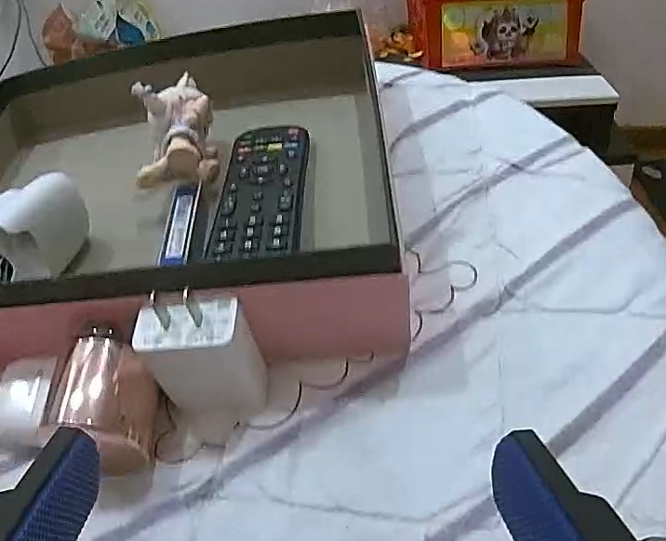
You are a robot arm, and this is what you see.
Query: Please estimate how far the spot at pixel <348, 74> lies from the spot at pixel <158, 362>. I need it in cm. Number only.
Result: 26.1
Query: Work out how far the spot at pixel <393, 299> is from the camera's viewpoint. I need it in cm. Number only.
Result: 21.6
Query: Would you say the spot at pixel <221, 523> sits under 40 cm away from the camera?
Result: yes
Query: Say which is nearer to the lens: the spot at pixel <451, 442> or the spot at pixel <348, 74>.
Result: spot at pixel <451, 442>
